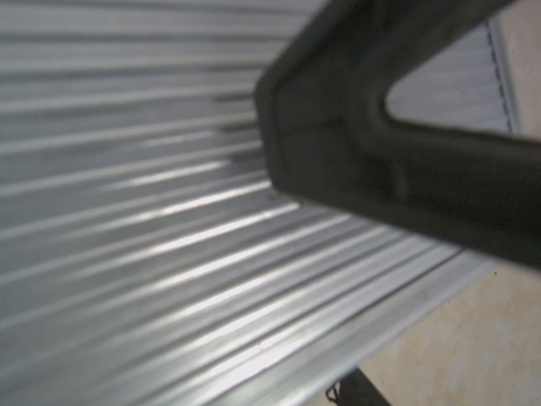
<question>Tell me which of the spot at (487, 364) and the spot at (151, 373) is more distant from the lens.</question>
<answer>the spot at (487, 364)</answer>
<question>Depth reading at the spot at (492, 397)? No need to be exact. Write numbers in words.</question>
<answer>eighteen centimetres</answer>
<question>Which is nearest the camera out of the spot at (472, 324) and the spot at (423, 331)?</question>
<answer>the spot at (423, 331)</answer>
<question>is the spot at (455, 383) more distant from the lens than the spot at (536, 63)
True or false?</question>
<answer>false</answer>
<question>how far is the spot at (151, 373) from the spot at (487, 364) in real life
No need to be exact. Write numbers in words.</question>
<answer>twenty centimetres</answer>
